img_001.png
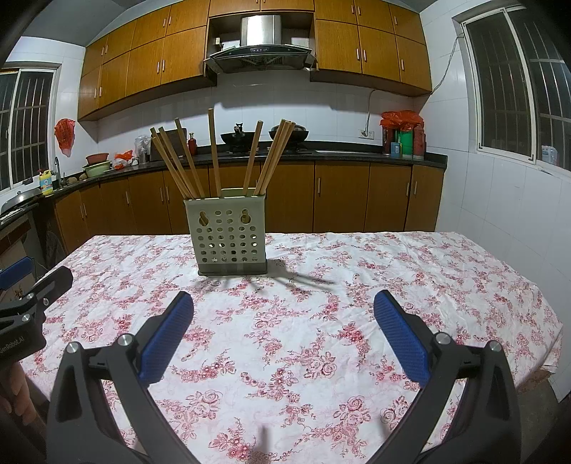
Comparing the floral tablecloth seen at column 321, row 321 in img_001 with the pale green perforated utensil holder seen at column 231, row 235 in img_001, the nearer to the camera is the floral tablecloth.
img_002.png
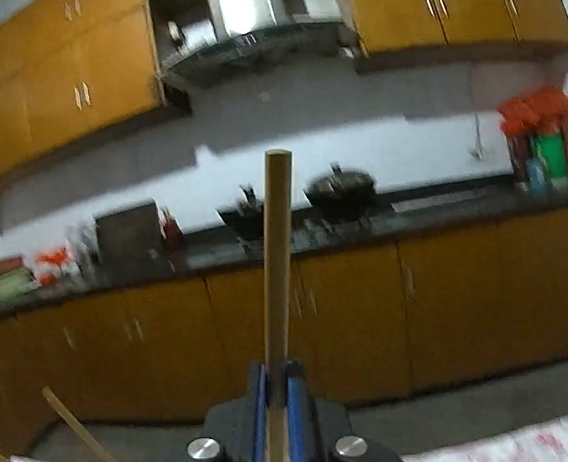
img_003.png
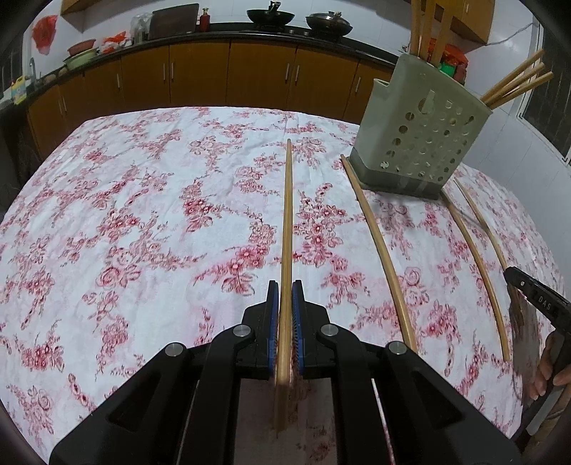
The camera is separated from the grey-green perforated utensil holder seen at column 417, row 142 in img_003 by 17.5 centimeters.
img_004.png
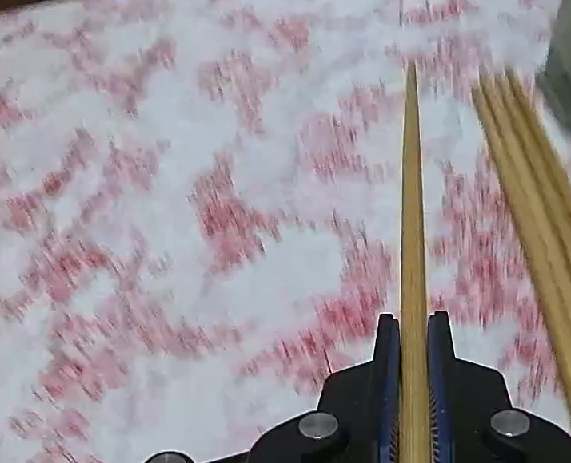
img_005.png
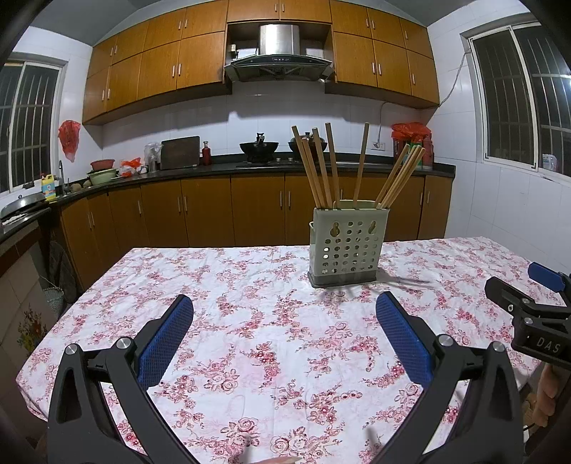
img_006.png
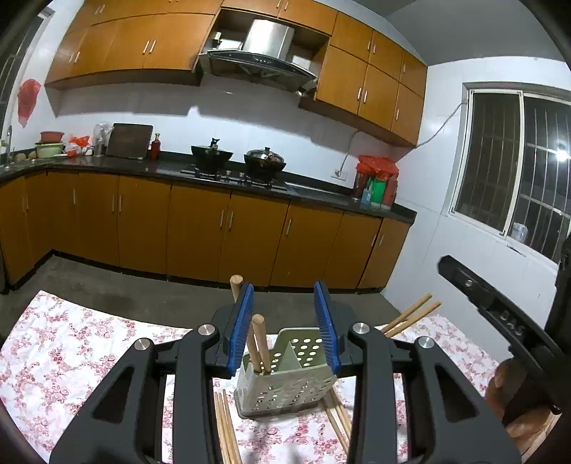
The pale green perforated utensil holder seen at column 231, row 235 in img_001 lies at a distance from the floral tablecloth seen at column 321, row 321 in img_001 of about 20.0 centimeters.
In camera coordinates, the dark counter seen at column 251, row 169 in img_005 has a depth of 148.7 centimeters.
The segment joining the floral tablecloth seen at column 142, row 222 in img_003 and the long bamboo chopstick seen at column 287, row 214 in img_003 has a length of 11.7 centimeters.
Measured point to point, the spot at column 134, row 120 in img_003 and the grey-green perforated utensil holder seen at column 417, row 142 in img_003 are 39.4 centimeters apart.
